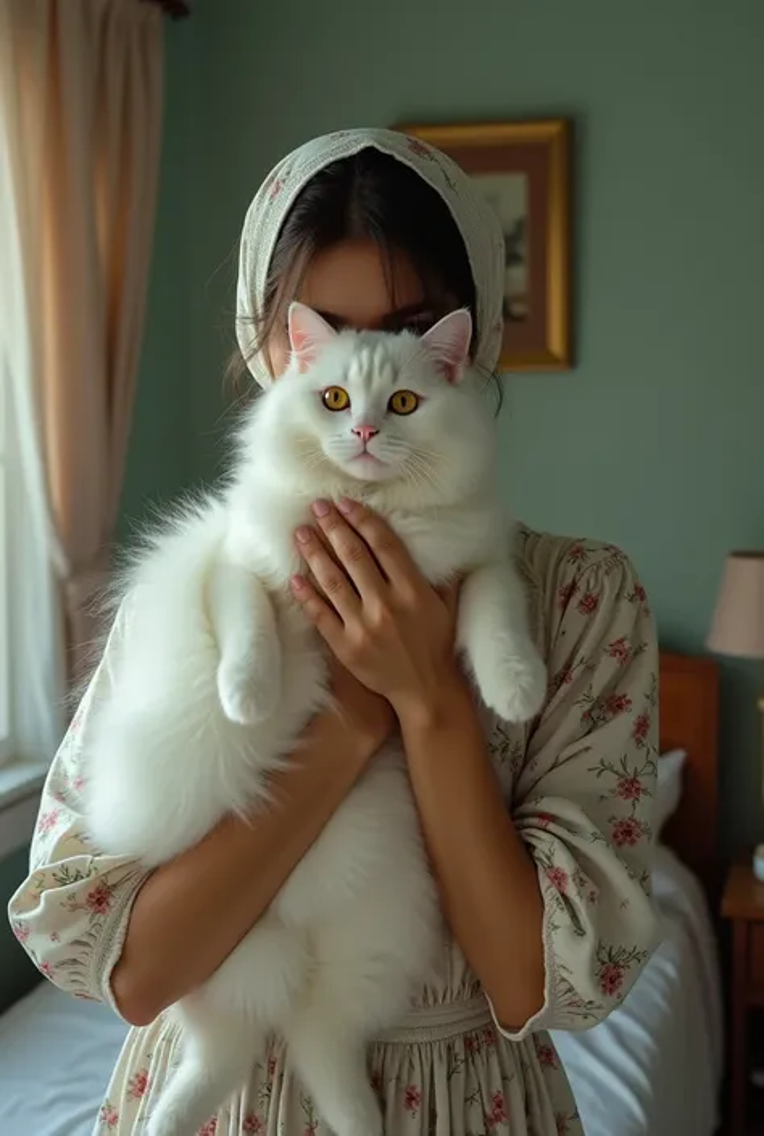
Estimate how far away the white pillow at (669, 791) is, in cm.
264.8
